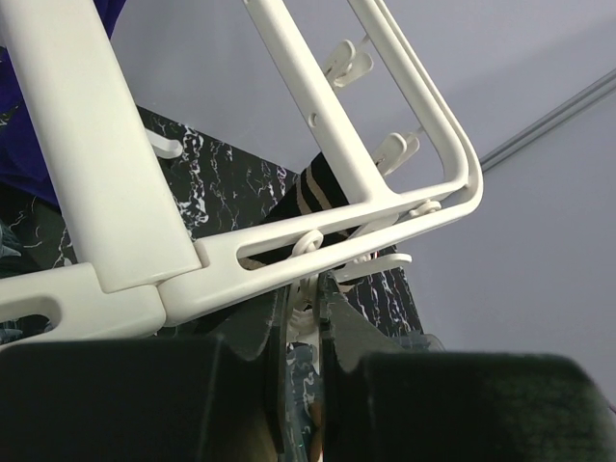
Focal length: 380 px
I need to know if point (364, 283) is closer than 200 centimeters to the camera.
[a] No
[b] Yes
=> b
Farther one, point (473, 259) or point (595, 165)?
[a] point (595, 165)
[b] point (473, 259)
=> b
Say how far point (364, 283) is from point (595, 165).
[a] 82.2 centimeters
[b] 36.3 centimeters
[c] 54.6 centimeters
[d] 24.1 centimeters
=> c
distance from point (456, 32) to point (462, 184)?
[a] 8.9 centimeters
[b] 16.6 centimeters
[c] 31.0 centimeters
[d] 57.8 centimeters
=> d
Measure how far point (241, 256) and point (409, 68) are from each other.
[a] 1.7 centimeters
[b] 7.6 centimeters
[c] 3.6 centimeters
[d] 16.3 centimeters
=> d
